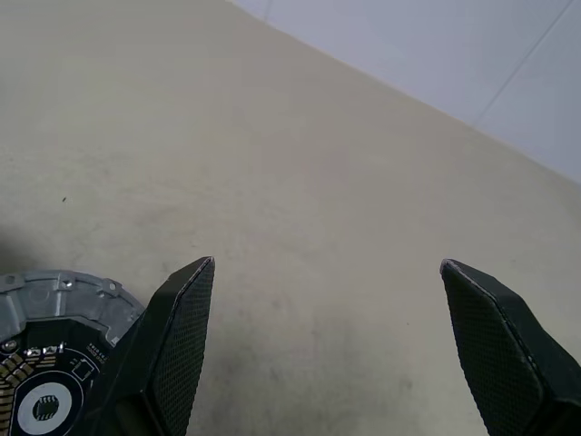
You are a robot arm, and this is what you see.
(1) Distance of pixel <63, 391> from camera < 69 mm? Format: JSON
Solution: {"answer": false}
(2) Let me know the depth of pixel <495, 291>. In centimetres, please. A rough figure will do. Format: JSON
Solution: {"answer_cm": 8}
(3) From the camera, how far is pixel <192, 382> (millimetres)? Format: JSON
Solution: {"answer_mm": 80}
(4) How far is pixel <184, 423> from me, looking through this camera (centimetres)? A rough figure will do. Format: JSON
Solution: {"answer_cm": 7}
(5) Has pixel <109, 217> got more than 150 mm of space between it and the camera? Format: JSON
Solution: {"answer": true}
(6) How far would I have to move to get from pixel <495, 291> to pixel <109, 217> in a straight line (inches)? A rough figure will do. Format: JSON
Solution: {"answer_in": 7}
